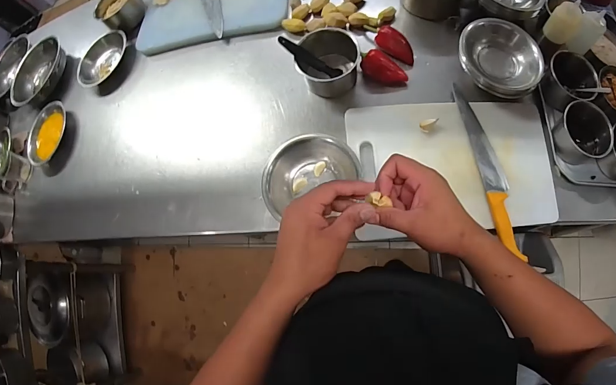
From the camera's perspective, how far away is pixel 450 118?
2.110 feet

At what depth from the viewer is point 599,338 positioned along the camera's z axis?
0.29 meters

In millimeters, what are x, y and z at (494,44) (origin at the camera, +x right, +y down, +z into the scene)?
(369, -321, 633)

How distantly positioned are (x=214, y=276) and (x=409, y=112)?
4.077 feet

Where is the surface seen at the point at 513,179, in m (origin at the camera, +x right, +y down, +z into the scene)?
(0.384, -0.032, 0.604)

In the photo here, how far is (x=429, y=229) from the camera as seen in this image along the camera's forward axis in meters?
0.38

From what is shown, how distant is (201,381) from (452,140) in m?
0.58

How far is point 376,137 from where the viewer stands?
66.1 centimetres

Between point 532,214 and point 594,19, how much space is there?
0.43 meters

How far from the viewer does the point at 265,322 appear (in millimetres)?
359

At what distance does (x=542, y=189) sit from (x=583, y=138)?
158 millimetres

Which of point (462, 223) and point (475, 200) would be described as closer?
point (462, 223)

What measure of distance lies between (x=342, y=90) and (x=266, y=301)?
1.569ft

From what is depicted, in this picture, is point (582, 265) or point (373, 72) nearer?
point (373, 72)

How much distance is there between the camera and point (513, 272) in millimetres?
368

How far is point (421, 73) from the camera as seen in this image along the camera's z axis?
27.26 inches

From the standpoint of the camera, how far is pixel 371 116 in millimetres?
668

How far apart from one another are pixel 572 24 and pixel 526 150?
294mm

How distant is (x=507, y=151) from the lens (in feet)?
2.02

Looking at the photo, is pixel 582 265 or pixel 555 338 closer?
pixel 555 338

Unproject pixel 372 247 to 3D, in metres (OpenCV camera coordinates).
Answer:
(0.258, 0.221, 1.416)

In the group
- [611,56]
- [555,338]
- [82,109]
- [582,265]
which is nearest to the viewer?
[555,338]

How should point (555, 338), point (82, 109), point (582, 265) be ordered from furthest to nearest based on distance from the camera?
point (582, 265), point (82, 109), point (555, 338)
